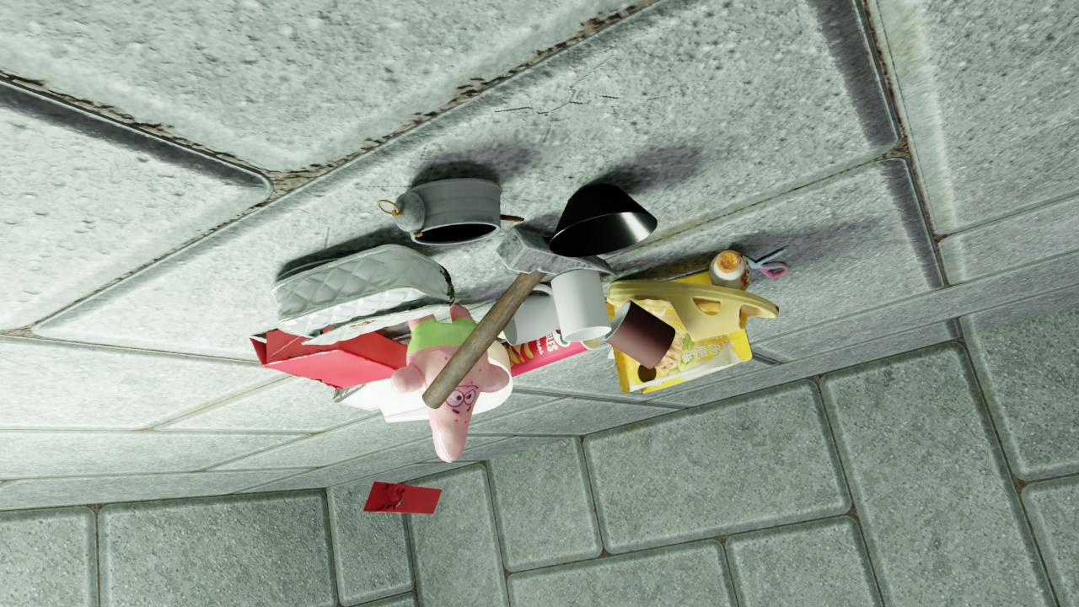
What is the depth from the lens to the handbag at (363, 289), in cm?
93.5
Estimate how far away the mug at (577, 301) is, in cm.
117.1
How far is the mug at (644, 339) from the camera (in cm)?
118.5
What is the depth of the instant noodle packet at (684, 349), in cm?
128.6
